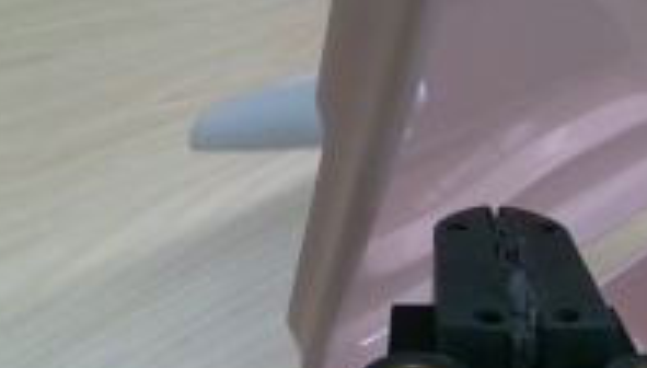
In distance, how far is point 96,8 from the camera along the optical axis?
451mm

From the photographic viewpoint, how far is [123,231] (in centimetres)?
35.2

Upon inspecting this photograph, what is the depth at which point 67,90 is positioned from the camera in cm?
40.5

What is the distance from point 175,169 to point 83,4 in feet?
0.448

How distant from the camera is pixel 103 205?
36.1cm

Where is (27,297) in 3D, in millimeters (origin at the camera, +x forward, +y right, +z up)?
(325, -125, -49)

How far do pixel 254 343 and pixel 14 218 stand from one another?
0.125 m

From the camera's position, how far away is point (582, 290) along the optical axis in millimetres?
85

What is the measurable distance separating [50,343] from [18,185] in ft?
0.285

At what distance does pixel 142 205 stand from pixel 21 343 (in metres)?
0.085

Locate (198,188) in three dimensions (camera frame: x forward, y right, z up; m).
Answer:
(0.374, -0.061, -0.003)

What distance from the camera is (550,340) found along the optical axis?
0.252 feet

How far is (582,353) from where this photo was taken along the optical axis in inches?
3.01

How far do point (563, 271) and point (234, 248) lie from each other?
0.275m

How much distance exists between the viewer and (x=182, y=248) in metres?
0.351

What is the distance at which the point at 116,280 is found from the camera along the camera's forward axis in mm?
336

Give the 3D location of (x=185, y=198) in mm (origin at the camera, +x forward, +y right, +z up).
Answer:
(369, -66, -8)

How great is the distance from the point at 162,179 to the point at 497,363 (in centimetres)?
31.4
